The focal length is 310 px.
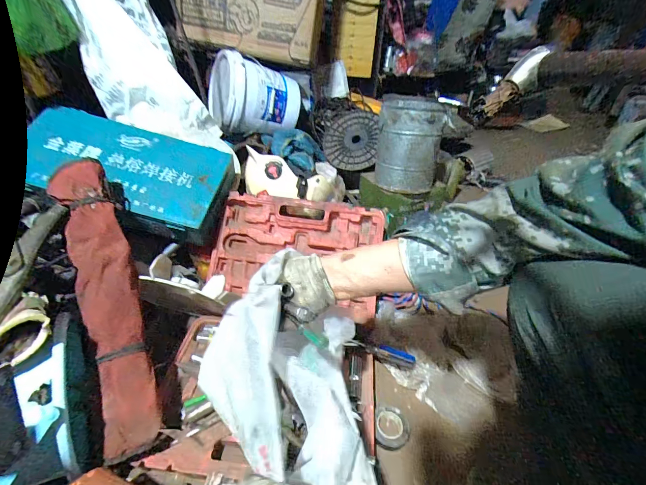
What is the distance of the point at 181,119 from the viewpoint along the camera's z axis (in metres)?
0.874

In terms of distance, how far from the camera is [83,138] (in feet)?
2.154

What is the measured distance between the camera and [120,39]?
2.596 feet

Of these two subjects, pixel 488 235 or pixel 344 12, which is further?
pixel 344 12

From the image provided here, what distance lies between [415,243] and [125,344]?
45.9cm

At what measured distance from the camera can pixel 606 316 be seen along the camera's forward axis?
0.806 ft

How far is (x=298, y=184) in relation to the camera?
732mm

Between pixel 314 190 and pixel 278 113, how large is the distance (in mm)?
520

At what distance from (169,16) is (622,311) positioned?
4.591ft

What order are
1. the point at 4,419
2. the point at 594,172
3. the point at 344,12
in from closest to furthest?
the point at 594,172, the point at 4,419, the point at 344,12

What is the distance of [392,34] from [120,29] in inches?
52.20

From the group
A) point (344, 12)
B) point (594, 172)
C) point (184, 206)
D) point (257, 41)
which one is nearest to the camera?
point (594, 172)

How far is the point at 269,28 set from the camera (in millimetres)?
1045

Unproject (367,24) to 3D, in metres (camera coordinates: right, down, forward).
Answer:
(0.204, -1.002, 1.412)

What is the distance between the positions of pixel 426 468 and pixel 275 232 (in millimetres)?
535

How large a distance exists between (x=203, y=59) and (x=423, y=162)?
0.923 m

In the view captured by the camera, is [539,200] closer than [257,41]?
Yes

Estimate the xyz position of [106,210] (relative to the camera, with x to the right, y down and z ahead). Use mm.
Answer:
(-374, -55, 529)

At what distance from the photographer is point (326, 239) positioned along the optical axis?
2.355ft

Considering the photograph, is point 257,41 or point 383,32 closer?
point 257,41

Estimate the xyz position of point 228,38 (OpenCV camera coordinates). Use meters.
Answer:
(-0.335, -0.721, 1.087)

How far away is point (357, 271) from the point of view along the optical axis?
379mm

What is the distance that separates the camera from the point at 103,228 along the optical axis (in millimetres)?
505
